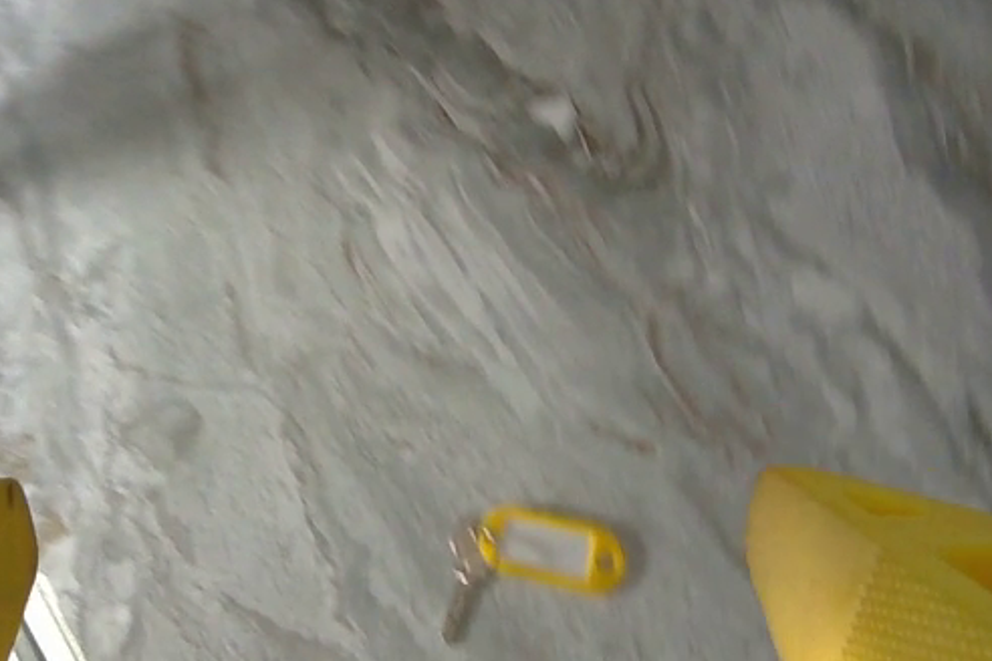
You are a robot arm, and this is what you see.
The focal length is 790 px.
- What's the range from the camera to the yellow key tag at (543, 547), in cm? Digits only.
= 26.8
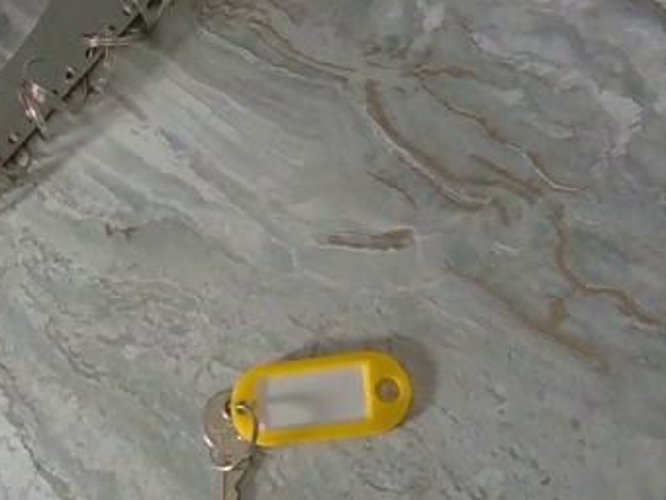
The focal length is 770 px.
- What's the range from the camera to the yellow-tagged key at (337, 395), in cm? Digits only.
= 20.3
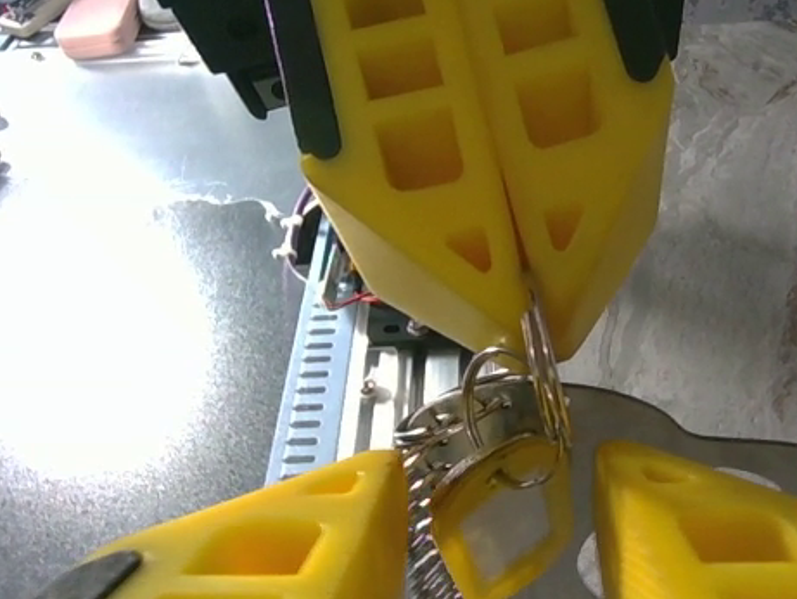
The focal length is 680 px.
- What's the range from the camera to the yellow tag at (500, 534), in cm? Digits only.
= 9.3
